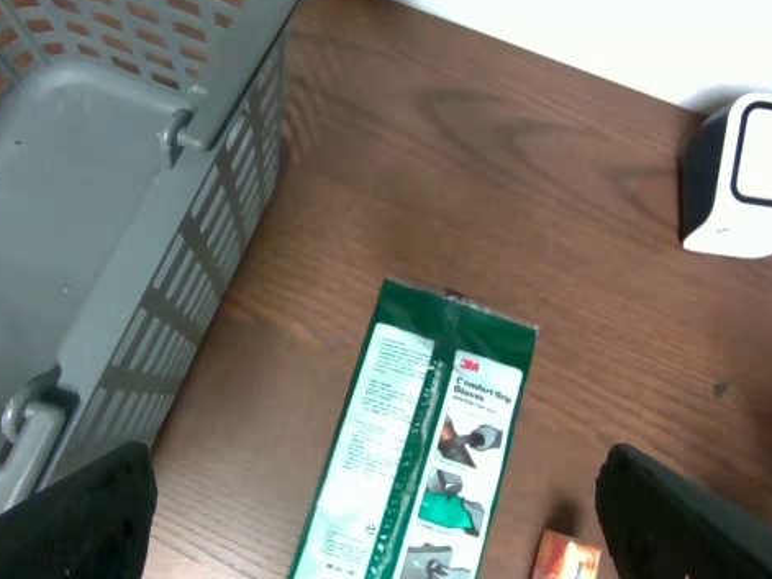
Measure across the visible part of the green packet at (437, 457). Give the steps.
Real size ≈ 13.3 cm
Endpoints: (340, 426), (501, 478)
Size in the image = √((501 - 340)² + (478 - 426)²) = 169 px
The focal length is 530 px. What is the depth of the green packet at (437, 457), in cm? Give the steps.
Distance from the camera = focal length · real size / size in the image = 530 · 13.3 / 169 = 41.7 cm
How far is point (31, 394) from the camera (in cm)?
15.5
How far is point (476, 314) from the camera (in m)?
0.46
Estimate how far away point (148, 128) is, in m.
0.45
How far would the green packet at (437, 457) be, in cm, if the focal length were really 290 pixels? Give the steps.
Distance from the camera = focal length · real size / size in the image = 290 · 13.3 / 169 = 22.8 cm
